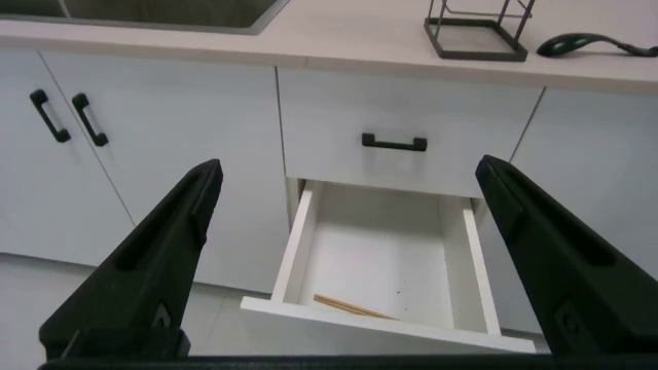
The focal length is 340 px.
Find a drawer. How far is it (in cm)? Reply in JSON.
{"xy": [469, 117], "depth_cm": 50.4}
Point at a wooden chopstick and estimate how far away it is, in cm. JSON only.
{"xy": [321, 298], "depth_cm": 64.3}
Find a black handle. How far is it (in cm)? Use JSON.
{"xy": [80, 102], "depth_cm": 57.4}
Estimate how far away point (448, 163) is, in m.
0.56
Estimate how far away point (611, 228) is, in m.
0.60
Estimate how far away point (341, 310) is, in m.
0.63
